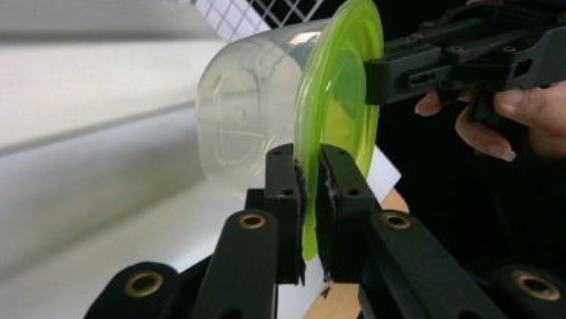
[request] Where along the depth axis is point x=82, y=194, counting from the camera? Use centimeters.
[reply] ~22.2 cm
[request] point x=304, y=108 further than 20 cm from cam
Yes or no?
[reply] no
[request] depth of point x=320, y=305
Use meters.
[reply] ~0.295 m
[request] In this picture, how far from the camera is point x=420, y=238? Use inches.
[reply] ~2.6 in
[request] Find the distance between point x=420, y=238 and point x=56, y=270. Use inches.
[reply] ~8.4 in
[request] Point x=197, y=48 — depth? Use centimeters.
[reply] ~38.5 cm
